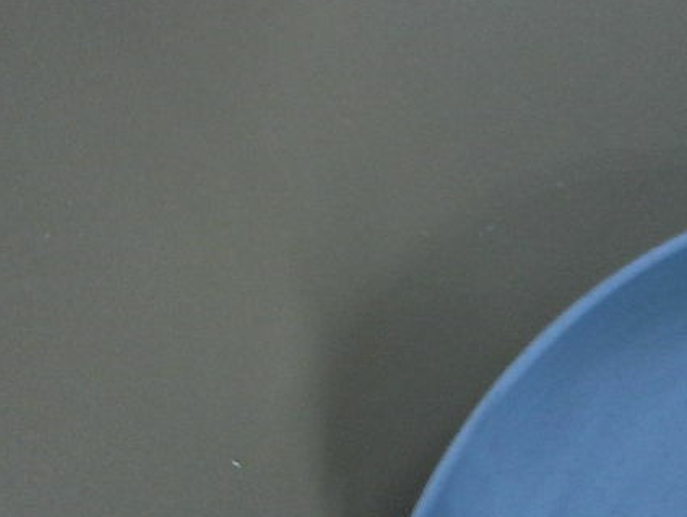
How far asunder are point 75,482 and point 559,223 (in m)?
0.115

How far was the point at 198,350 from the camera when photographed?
16.0 centimetres

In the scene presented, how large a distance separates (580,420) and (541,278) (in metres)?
0.031

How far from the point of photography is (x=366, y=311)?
0.162 m

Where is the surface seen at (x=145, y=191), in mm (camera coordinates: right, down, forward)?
(-41, -14, 161)

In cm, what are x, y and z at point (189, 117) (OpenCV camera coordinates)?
(-3.3, -3.0, 16.2)

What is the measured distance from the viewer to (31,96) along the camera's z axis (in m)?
0.160

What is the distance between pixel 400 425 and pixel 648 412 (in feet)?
0.173

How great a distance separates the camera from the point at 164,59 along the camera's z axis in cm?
16.2

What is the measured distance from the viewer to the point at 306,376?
16.1 centimetres

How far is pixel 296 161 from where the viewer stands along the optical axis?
0.163 metres

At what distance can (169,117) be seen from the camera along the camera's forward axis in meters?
0.161

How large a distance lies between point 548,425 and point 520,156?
5.8cm

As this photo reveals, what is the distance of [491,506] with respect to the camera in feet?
0.510

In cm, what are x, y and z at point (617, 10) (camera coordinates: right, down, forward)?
(6.3, -5.7, 16.8)

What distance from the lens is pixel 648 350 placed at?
0.157 m

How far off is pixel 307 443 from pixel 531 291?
58 mm
